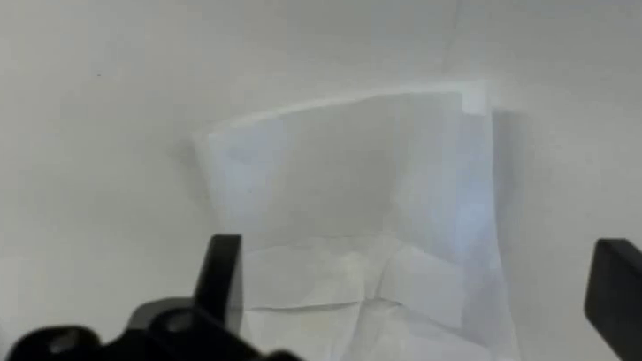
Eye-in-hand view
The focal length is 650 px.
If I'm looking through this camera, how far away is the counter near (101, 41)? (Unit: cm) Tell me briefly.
The counter near (101, 41) appears at a camera distance of 29.4cm.
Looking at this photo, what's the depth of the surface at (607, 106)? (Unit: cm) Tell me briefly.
Seen from the camera, the surface at (607, 106) lies at a depth of 22.3cm.
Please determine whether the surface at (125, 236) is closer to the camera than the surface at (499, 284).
no
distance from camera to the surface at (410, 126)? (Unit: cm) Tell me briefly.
Along the camera's viewing axis, the surface at (410, 126) is 24.8cm out.
